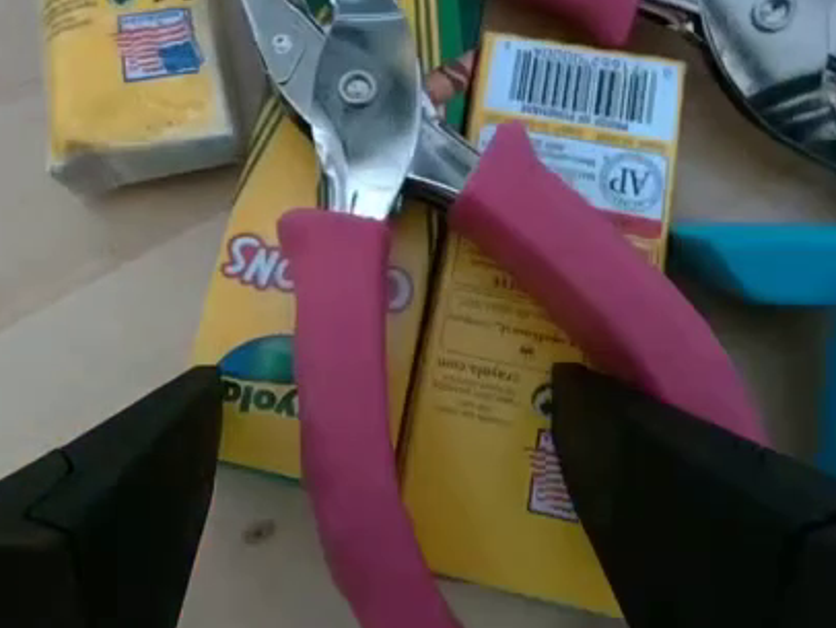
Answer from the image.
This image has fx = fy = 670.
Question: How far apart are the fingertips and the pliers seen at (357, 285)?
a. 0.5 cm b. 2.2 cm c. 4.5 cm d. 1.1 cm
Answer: b.

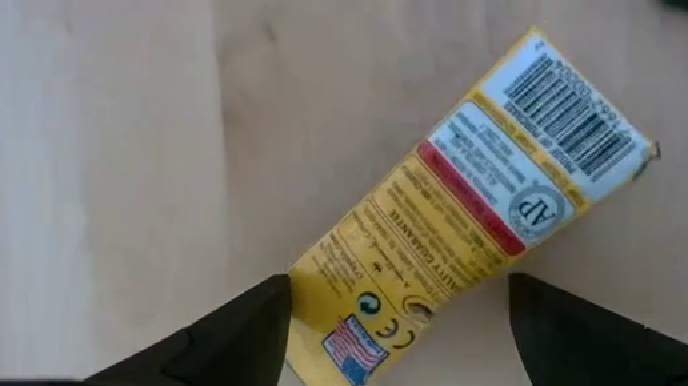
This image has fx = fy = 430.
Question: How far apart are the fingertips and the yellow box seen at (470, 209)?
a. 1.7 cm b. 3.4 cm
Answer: b.

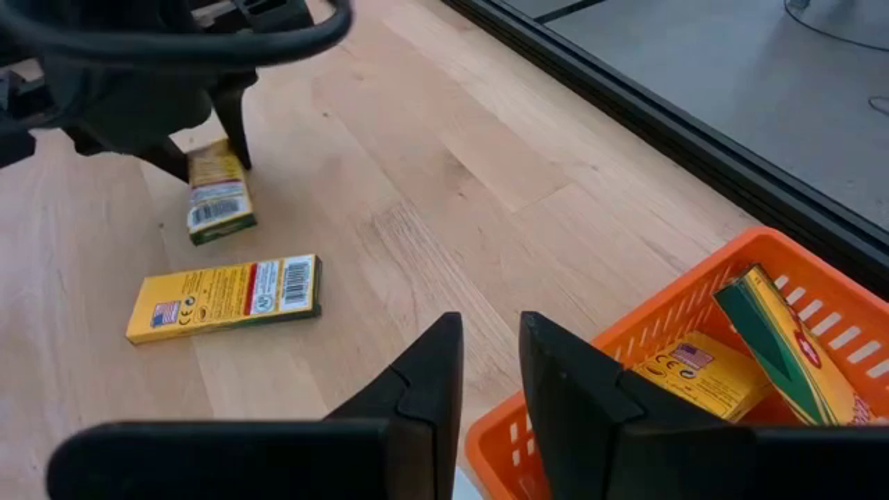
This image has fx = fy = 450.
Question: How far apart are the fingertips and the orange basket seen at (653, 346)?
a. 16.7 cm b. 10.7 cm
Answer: b.

